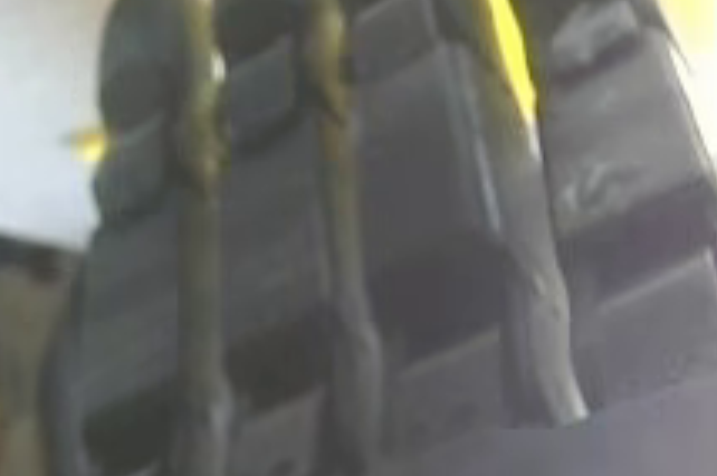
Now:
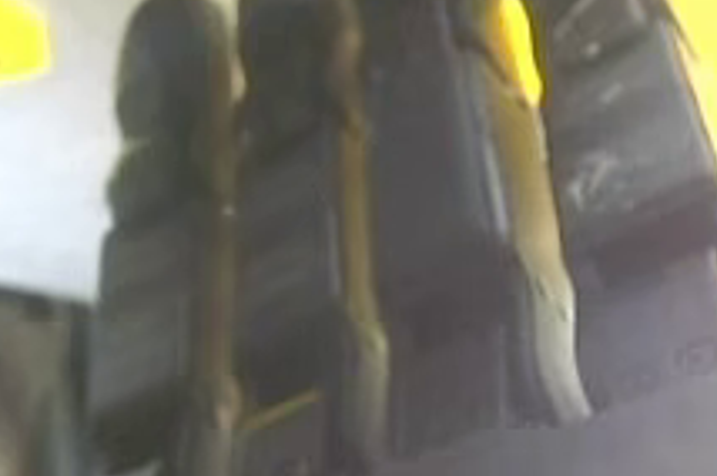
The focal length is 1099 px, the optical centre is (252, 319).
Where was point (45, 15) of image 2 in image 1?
out of view
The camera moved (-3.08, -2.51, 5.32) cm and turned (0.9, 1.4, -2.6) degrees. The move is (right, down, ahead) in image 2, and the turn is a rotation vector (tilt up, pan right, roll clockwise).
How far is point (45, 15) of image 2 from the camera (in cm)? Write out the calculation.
In image 1: out of view, so can't triangulate
Depth ≈ 19.9 cm
